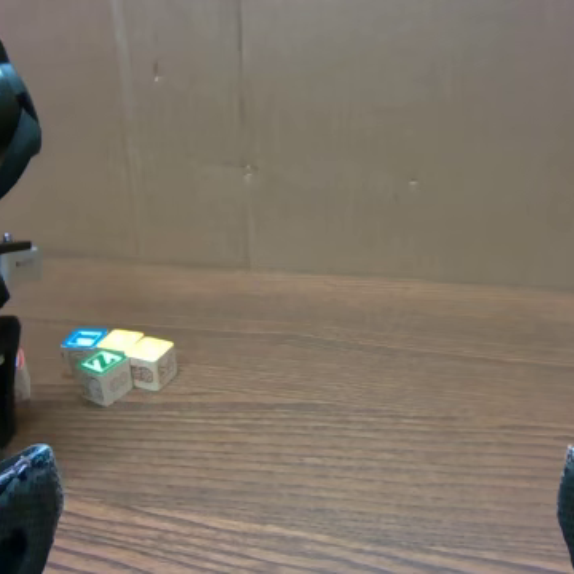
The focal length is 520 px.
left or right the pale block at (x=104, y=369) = Left
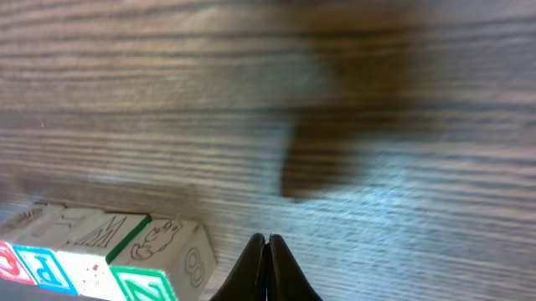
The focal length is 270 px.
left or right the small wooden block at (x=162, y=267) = Left
